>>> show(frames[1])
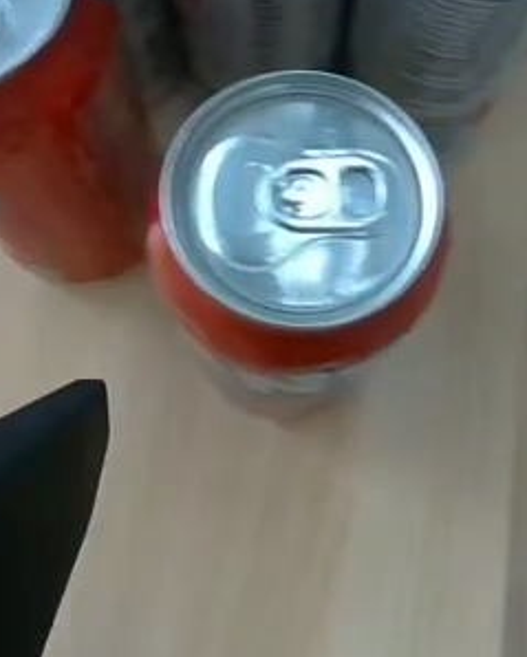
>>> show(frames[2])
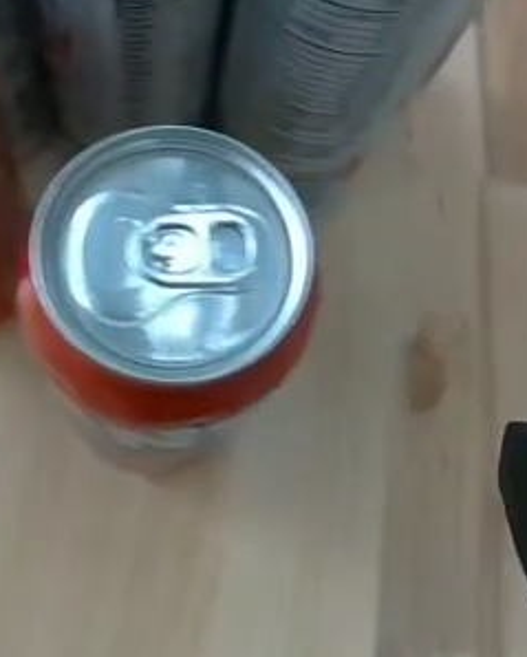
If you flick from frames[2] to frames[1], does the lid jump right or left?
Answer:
right
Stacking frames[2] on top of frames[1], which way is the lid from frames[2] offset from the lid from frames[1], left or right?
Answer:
left
